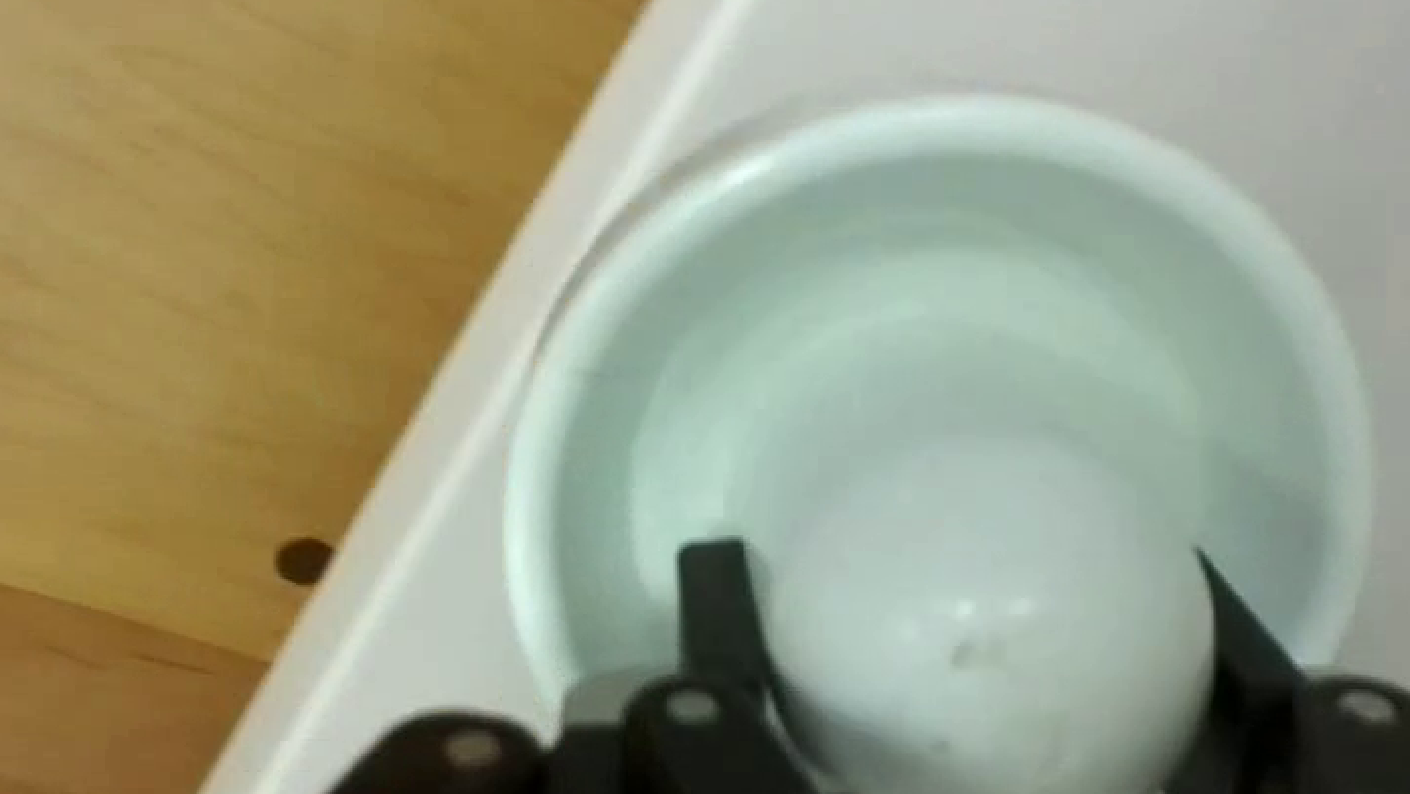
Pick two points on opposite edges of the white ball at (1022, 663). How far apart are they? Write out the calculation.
True size ≈ 4.2 cm
Edges: (835, 486), (1156, 790)
Size in pixels = √((1156 − 835)² + (790 − 486)²) = 442 px
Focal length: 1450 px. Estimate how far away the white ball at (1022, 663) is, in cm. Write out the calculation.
Distance from the camera = focal length × true size / size in pixels = 1450 × 4.2 / 442 = 13.8 cm
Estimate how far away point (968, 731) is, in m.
0.131
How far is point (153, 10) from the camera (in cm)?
36.9
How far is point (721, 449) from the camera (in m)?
0.168
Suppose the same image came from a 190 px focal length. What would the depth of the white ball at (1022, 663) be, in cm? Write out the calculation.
Distance from the camera = focal length × true size / size in pixels = 190 × 4.2 / 442 = 1.8 cm
